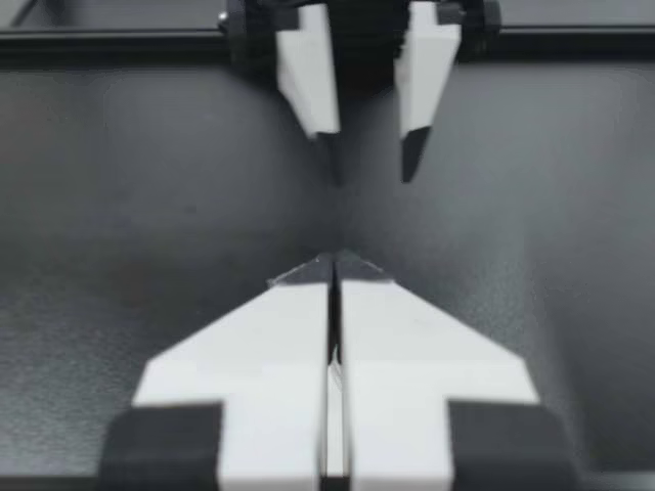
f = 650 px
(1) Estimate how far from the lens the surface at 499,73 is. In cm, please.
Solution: Around 57 cm
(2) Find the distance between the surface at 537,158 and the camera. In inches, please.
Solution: Around 19 in
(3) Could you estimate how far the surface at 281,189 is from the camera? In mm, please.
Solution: Around 475 mm
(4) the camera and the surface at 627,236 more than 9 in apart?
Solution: Yes
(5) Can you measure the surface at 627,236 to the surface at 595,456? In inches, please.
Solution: Around 7 in
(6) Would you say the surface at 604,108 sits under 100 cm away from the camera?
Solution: Yes
